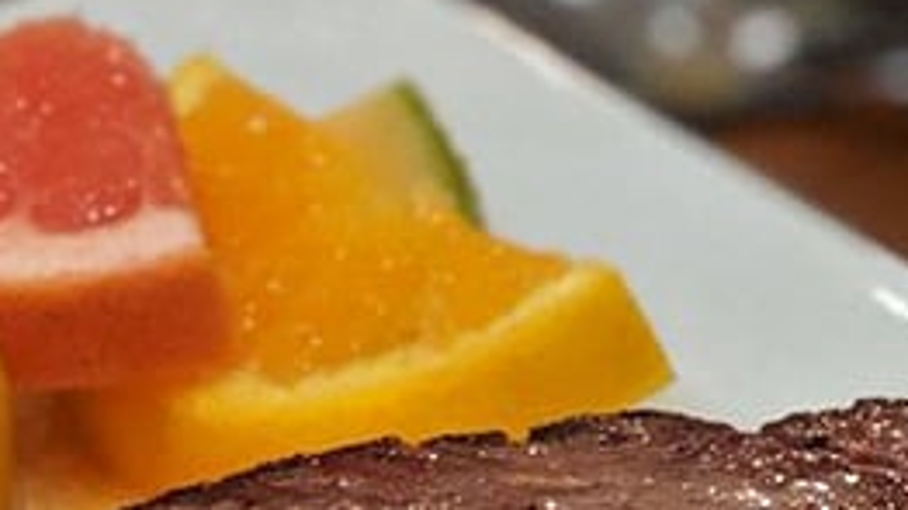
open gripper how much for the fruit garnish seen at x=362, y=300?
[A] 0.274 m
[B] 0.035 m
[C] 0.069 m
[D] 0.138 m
[B]
